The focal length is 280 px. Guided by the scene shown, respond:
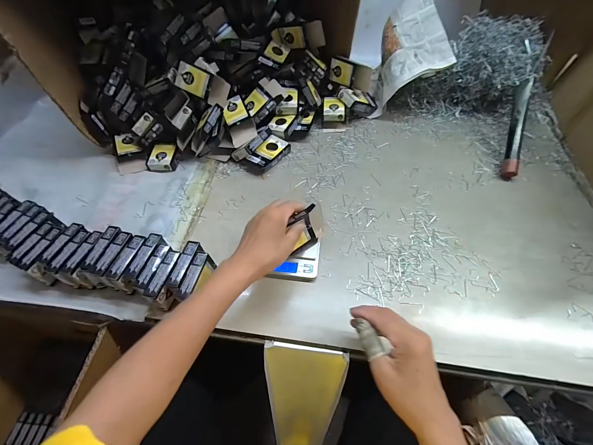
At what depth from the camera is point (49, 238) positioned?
0.419 m

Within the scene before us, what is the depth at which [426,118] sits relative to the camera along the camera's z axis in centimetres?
67.5

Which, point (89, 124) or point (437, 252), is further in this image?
point (89, 124)

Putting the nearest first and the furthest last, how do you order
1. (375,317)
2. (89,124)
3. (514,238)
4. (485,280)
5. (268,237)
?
1. (375,317)
2. (268,237)
3. (485,280)
4. (514,238)
5. (89,124)

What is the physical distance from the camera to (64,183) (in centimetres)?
56.0

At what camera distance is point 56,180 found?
0.569 metres

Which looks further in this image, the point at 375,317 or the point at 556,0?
the point at 556,0

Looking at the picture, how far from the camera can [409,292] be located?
16.58 inches

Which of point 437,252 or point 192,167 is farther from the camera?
point 192,167

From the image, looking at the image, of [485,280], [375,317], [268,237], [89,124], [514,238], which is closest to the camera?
[375,317]

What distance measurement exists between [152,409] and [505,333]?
1.489 feet

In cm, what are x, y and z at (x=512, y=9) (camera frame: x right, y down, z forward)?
(51.3, -50.6, 66.5)

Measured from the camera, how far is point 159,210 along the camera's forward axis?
0.515m

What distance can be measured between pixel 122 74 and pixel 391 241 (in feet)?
2.049

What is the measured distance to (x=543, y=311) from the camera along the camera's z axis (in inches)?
16.12

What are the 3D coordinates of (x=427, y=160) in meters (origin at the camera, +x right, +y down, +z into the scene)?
(0.276, -0.132, 0.590)

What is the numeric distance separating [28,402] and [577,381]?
41.03 inches

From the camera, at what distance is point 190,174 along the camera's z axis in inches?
22.59

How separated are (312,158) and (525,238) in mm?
409

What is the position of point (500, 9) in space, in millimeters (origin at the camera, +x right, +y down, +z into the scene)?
(494, -515, 676)

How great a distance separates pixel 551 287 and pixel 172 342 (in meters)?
0.540

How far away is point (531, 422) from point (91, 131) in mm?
966

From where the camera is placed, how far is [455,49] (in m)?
0.623
